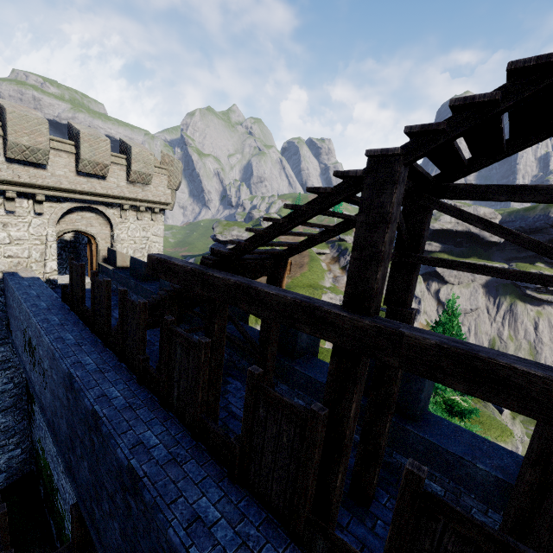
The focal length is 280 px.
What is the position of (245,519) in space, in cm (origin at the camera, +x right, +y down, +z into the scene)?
(-37, 292, 332)

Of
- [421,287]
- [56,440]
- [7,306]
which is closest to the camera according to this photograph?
[56,440]

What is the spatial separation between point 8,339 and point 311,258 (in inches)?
1880

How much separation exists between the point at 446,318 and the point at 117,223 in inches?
753

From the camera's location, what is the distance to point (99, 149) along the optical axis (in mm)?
13602

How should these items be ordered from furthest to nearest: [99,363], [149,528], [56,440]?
[56,440], [99,363], [149,528]

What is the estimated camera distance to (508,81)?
2156 millimetres

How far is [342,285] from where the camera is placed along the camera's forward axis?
5297cm

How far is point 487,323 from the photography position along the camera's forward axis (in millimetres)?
63969

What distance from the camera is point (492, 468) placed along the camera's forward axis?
14.8ft

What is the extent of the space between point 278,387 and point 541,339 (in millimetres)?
79684

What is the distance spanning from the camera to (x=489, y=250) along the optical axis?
7188cm

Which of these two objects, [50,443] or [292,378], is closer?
[292,378]

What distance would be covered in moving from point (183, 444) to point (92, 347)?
3992 millimetres

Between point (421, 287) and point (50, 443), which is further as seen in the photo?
point (421, 287)

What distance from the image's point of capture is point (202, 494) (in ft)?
11.7

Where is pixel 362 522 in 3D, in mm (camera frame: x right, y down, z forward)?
(1391, 3976, 4473)

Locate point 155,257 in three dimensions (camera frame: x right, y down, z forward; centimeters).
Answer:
(-217, -35, 498)

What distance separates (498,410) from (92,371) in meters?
43.2

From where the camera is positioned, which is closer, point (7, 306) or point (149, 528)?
point (149, 528)

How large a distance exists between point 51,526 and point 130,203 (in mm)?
15354

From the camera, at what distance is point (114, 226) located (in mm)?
15875

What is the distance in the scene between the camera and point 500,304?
2532 inches
